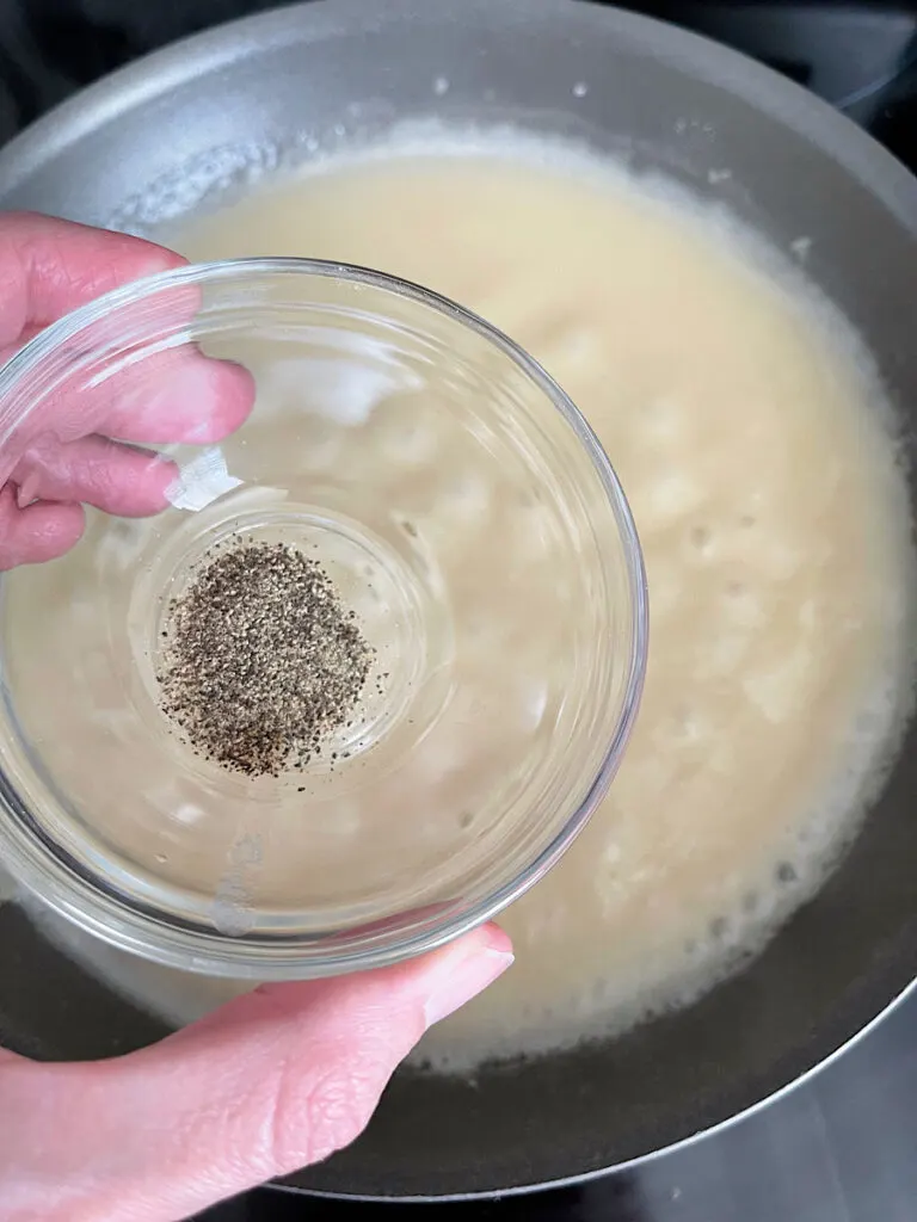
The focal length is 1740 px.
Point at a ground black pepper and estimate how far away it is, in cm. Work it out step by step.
Location: (260, 660)
Endpoints: (260, 543), (263, 775)
Size in the image = sqrt((263 - 260)^2 + (775 - 543)^2) = 232 px
Actual size: about 3.1 cm
Depth = focal length * actual size / size in the image = 1740 * 3.1 / 232 = 23.2 cm
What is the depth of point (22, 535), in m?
0.227
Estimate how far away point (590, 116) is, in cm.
24.2
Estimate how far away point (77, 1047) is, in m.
0.228
